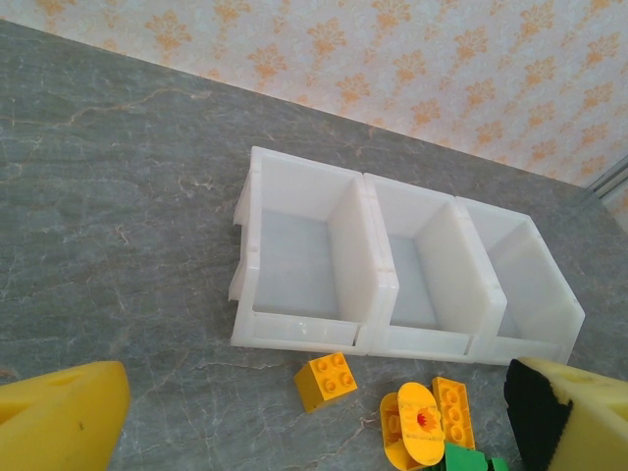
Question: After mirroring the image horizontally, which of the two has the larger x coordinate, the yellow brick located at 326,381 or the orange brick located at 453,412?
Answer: the yellow brick

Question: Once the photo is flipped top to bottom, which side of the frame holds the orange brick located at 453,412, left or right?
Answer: right

